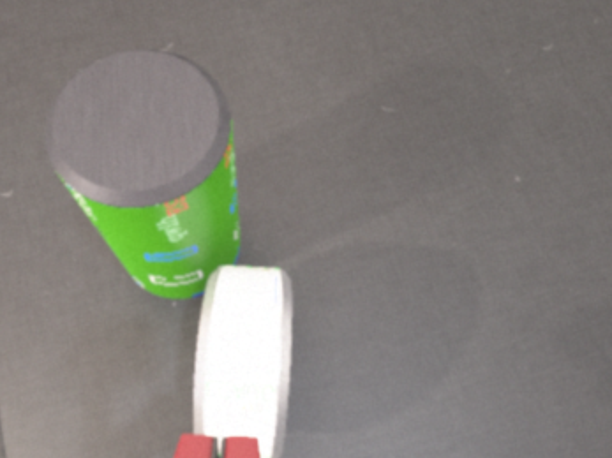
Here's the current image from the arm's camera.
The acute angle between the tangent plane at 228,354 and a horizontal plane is 6°.
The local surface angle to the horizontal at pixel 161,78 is 0°.
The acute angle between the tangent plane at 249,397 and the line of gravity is 64°.
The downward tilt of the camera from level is 66°.
